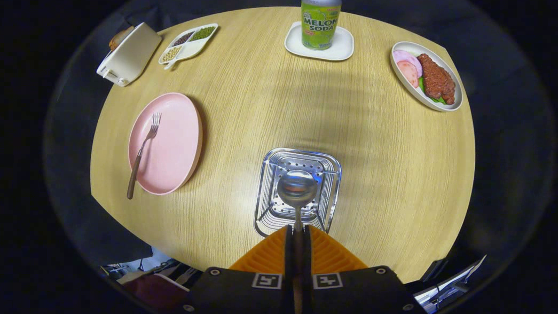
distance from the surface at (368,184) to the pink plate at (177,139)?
32.9 centimeters.
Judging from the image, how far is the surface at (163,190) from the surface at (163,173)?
3.7 centimeters.
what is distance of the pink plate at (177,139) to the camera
27.9 centimeters.
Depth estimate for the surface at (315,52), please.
26.2 centimeters.
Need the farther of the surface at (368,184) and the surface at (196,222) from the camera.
The surface at (196,222).
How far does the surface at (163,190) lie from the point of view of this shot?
26.3 centimeters.
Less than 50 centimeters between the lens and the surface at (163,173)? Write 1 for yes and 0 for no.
1
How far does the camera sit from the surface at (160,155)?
28.3 centimeters.
